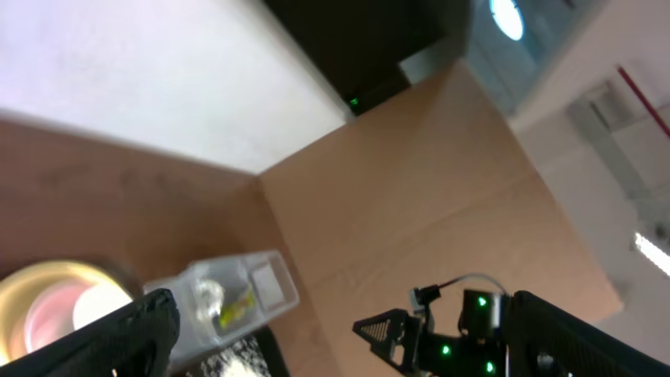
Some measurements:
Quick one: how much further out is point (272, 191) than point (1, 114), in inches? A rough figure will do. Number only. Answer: 27
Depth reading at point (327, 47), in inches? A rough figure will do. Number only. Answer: 32
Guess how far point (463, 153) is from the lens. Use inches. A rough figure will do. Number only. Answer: 40
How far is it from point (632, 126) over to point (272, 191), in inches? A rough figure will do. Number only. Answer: 130
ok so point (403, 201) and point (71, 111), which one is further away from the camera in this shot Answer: point (403, 201)
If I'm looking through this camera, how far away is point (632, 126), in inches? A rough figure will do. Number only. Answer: 114
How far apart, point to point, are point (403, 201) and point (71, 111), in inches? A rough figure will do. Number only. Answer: 33
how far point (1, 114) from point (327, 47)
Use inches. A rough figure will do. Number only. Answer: 24
